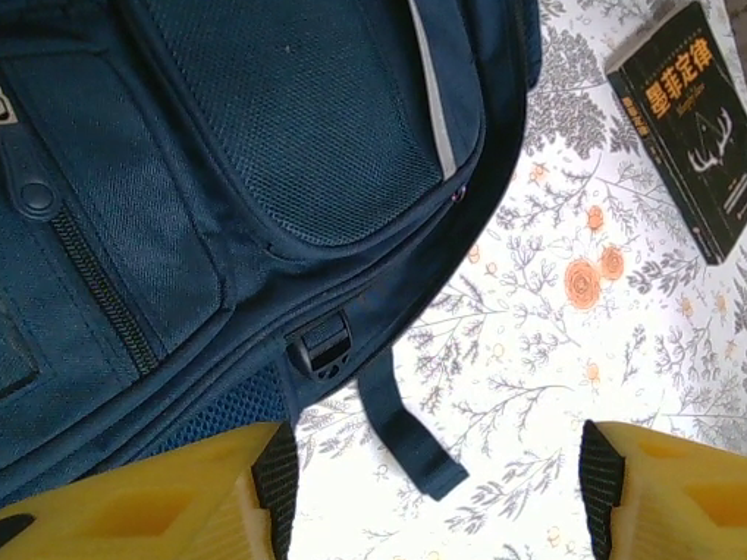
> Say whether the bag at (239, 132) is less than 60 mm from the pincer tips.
nope
